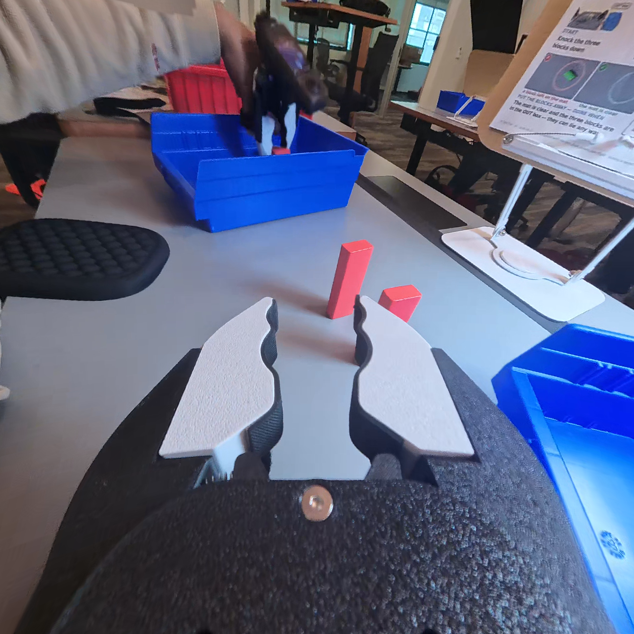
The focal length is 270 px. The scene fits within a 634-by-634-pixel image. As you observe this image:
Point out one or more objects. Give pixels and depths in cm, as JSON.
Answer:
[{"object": "red bin", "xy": [202, 89], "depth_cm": 67.6}, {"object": "black textured mat", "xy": [75, 257], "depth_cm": 28.9}, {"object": "white stand", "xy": [521, 271], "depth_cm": 42.2}]

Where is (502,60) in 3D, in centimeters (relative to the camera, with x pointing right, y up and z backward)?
(103.9, 144.0, -149.4)

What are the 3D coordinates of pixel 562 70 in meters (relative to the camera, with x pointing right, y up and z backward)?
(0.299, 0.300, -0.324)

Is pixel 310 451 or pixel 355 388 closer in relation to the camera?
pixel 355 388

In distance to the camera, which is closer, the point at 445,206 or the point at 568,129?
the point at 568,129

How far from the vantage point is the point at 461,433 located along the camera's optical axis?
2.58 inches

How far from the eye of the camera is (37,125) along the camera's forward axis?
73.7cm

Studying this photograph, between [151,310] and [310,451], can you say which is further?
[151,310]

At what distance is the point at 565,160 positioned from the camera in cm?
31.6

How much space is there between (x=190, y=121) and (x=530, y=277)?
607mm

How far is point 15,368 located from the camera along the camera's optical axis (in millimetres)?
218

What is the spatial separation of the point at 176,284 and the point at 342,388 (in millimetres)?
224

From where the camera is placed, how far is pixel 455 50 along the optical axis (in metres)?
3.887

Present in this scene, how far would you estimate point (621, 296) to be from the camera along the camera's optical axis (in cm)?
166.4

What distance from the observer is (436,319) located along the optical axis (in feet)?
1.081

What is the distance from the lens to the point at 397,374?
3.24 inches

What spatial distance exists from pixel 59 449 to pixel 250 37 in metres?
0.525

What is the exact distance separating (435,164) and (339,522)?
4.185 m
